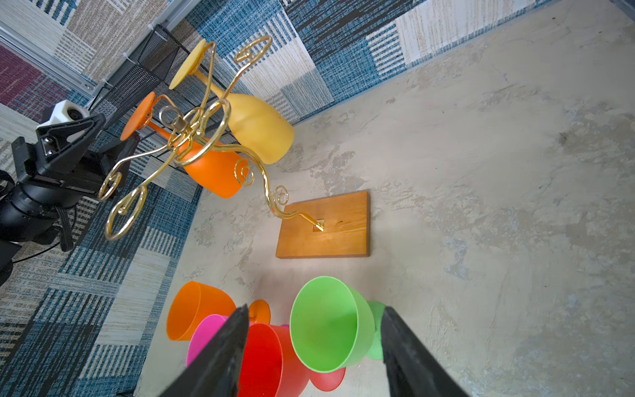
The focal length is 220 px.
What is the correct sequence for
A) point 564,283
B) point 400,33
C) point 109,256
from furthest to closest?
point 109,256
point 400,33
point 564,283

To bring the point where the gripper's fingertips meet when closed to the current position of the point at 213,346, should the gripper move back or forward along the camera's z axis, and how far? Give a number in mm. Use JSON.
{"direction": "back", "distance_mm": 23}

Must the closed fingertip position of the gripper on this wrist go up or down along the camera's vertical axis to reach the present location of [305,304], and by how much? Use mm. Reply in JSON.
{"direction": "down", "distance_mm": 71}

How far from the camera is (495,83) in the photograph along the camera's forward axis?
1.392ft

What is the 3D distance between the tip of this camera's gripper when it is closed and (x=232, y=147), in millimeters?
260

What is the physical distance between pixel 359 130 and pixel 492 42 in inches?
12.32

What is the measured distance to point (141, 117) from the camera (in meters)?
0.287

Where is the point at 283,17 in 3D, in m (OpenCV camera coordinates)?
(-0.072, -0.391, 0.523)

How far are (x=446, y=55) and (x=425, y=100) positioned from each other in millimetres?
126

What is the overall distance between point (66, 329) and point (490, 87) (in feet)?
3.610

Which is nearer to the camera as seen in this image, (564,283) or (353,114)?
(564,283)

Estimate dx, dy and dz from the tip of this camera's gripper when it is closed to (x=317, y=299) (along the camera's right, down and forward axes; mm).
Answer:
(6, 68, 180)

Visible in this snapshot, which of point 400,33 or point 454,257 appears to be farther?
point 400,33

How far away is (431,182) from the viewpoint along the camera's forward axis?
40.7cm

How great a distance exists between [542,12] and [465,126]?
10.56 inches

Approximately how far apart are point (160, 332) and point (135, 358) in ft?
0.438

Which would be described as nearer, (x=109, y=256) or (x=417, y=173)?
(x=417, y=173)

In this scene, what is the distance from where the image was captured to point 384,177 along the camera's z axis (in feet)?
1.527

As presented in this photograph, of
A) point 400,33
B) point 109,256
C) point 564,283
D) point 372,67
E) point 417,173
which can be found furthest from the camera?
point 109,256

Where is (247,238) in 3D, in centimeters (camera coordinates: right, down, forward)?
(-18.2, 10.8, 61.1)

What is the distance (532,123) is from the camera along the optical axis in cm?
36.1

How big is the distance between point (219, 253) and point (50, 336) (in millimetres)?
417

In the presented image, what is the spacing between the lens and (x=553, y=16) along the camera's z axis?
42.2cm

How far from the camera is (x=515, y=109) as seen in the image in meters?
0.385

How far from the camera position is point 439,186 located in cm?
39.7

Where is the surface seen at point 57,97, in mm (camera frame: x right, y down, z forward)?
(-739, -266, 641)

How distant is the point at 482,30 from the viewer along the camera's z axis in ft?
1.675
